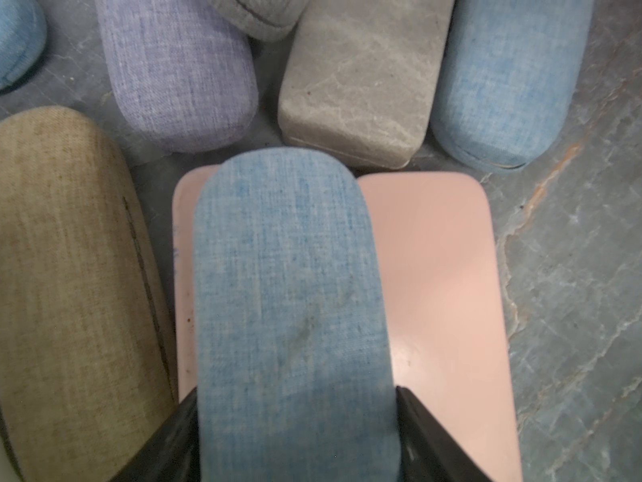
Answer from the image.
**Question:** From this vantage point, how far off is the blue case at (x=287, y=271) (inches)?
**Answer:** 3.0 inches

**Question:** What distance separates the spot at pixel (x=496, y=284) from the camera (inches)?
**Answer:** 4.9 inches

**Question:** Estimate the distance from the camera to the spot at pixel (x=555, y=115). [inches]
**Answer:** 5.1 inches

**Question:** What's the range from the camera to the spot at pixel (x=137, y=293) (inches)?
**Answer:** 4.1 inches

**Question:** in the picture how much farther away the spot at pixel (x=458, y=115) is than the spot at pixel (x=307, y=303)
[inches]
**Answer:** 2.0 inches

